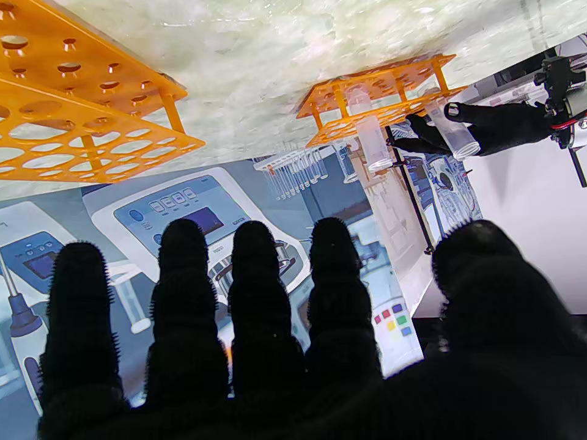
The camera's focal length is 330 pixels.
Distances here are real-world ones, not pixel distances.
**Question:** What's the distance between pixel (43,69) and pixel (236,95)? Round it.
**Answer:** Around 20cm.

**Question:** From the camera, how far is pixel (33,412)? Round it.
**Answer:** Around 45cm.

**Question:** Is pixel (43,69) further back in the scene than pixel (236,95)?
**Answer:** No.

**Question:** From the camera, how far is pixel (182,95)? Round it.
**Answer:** Around 28cm.

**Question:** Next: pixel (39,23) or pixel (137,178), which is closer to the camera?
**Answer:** Pixel (39,23).

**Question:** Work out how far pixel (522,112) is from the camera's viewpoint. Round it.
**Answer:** Around 46cm.

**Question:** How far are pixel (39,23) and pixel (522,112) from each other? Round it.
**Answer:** Around 52cm.

